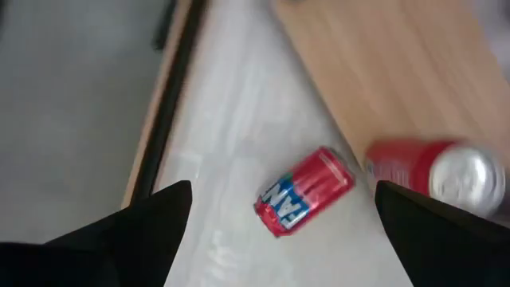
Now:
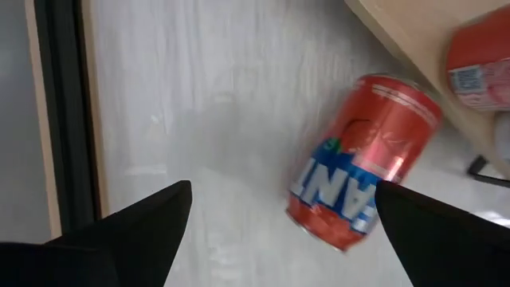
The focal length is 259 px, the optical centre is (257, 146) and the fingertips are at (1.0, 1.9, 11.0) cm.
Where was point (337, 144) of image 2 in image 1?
[291, 176]
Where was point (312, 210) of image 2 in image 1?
[266, 209]
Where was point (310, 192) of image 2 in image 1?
[267, 196]
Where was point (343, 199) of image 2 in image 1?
[280, 205]
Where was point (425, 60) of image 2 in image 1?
[358, 149]
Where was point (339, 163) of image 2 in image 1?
[287, 187]
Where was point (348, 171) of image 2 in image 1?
[289, 192]
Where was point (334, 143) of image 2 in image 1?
[290, 175]
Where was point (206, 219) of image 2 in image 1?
[212, 196]
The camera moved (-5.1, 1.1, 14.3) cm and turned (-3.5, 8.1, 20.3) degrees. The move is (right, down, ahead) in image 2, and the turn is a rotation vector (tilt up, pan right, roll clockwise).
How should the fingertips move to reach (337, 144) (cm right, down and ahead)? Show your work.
In image 1: (291, 176)
Lens distortion: small
With the camera's turn undone = (291, 176) rotated by (3.5, -8.1, -20.3) degrees = (260, 153)
Shift in x = 260 − 337 = -77 px
Pixels from centre = 260 − 257 = 3 px
Depth = (focal length × move right − pixels from centre × move ahead) ÷ shift = (259 × (-5.1) − 3 × 14.3) ÷ (-77) = (-1320.9 − 42.9) ÷ (-77) = -1363.8 ÷ (-77) = 17.7 cm
Right of the camera = (x − centre x) × depth ÷ focal length = (337 − 257) × 17.7 ÷ 259 = 5.5 cm
Down from the camera = (y − centre y) × depth ÷ focal length = (144 − 146) × 17.7 ÷ 259 = -0.1 cm
From the fingertips = (right, down, depth) − fingertips = (5.5, -0.1, 17.7) − (1.0, 1.9, 11.0) = (4.5, -2.0, 6.7) cm
Between the fingers? no
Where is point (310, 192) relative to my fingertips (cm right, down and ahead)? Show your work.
In image 1: (267, 196)
Lens distortion: small
With the camera's turn undone = (267, 196) rotated by (3.5, -8.1, -20.3) degrees = (245, 180)
Shift in x = 245 − 310 = -65 px
Pixels from centre = 245 − 257 = -12 px
Depth = (focal length × move right − pixels from centre × move ahead) ÷ shift = (259 × (-5.1) − (-12) × 14.3) ÷ (-65) = (-1320.9 − (-171.6)) ÷ (-65) = -1149.3 ÷ (-65) = 17.7 cm
Right of the camera = (x − centre x) × depth ÷ focal length = (310 − 257) × 17.7 ÷ 259 = 3.6 cm
Down from the camera = (y − centre y) × depth ÷ focal length = (192 − 146) × 17.7 ÷ 259 = 3.1 cm
From the fingertips = (right, down, depth) − fingertips = (3.6, 3.1, 17.7) − (1.0, 1.9, 11.0) = (2.6, 1.2, 6.7) cm
Between the fingers? no
